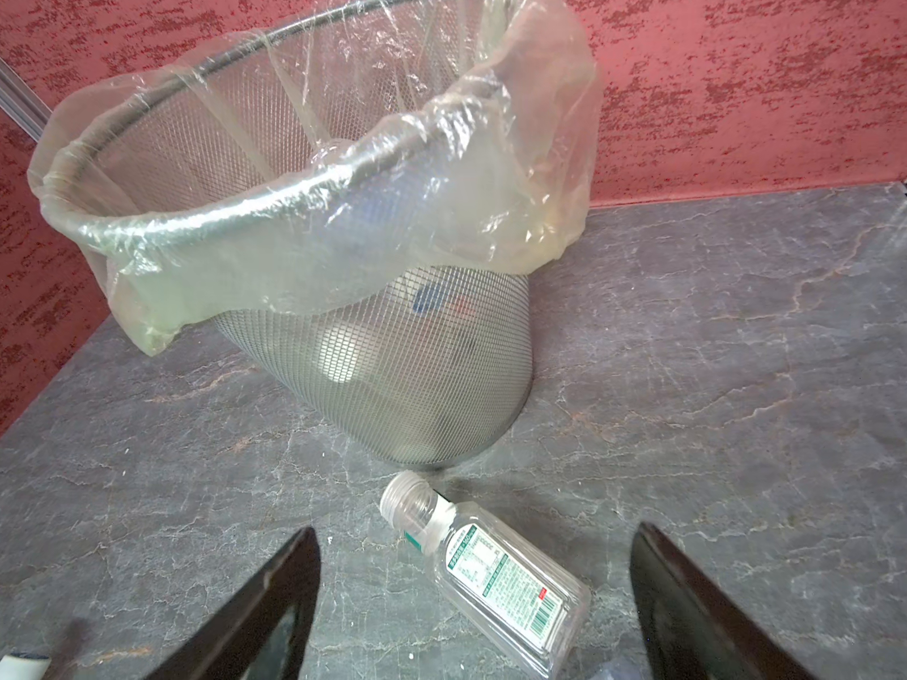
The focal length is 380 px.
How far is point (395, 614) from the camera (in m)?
0.295
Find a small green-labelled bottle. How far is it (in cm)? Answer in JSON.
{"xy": [512, 591], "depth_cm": 23.7}
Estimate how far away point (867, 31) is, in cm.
36.7
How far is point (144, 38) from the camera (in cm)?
48.5
